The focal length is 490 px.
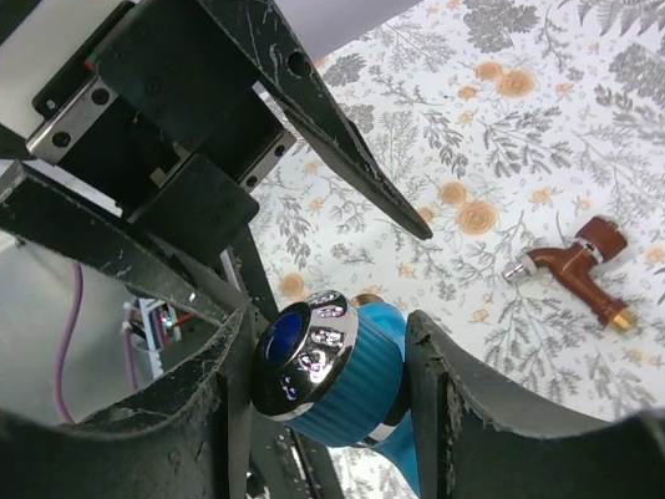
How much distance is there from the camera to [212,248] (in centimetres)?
23.4

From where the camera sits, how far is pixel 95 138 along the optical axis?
0.186 m

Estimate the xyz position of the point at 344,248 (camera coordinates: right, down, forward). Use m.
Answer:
(0.014, -0.001, 0.543)

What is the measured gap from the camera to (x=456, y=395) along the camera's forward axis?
0.085 meters

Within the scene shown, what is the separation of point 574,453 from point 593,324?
1.409ft

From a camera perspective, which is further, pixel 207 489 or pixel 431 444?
pixel 431 444

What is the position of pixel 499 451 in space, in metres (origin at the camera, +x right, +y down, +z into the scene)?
(0.021, 0.026, 0.061)

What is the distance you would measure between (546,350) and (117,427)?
0.421m

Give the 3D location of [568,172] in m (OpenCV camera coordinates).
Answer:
(0.241, -0.078, 0.492)

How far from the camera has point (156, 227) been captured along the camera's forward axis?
20.7cm

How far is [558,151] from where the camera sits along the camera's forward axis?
507mm

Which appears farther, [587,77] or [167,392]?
[587,77]

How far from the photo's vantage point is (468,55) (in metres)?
0.611

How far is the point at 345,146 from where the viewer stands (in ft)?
0.600

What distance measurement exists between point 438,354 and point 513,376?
1.165 ft

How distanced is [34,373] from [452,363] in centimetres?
66.1

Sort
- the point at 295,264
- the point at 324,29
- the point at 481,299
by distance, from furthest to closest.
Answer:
1. the point at 324,29
2. the point at 295,264
3. the point at 481,299

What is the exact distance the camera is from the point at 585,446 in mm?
42

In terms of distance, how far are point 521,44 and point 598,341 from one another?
1.229 feet

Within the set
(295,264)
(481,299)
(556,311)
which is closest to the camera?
(556,311)

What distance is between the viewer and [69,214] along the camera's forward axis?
16.4 cm

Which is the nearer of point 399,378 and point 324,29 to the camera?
point 399,378

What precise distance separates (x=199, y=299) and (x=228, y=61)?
0.294 feet
